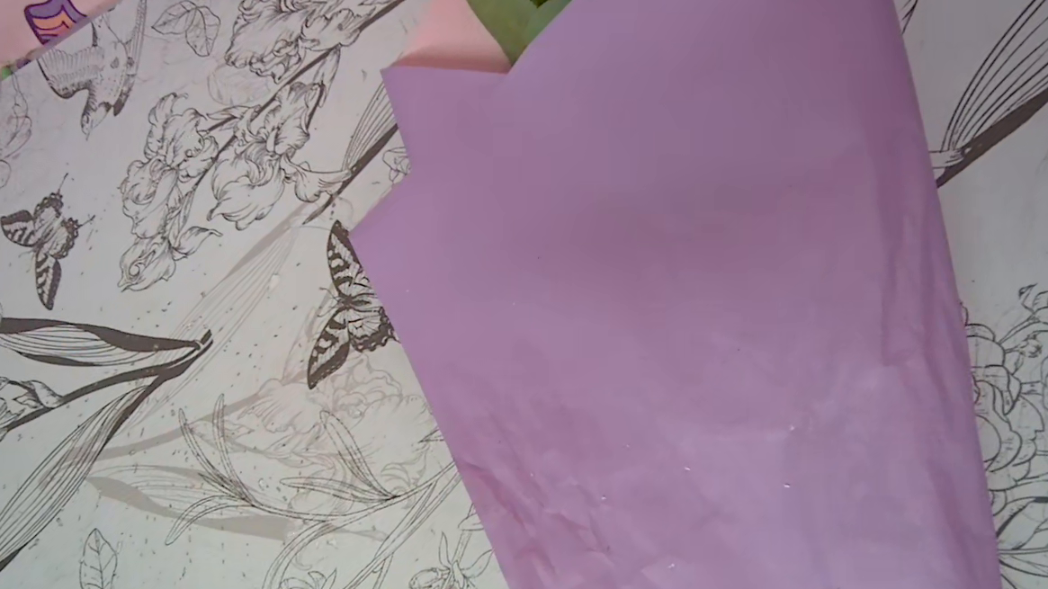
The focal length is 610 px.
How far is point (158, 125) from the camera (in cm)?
42.4
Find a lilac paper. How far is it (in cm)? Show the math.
Position in the image: (657, 245)
Endpoints: (438, 420), (956, 300)
Size in pixels = √((956 - 438)² + (420 - 300)²) = 532 px
True size ≈ 21.8 cm
Depth = focal length · true size / size in pixels = 610 · 21.8 / 532 = 25.0 cm
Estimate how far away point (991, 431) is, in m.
0.24
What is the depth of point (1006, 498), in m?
0.24
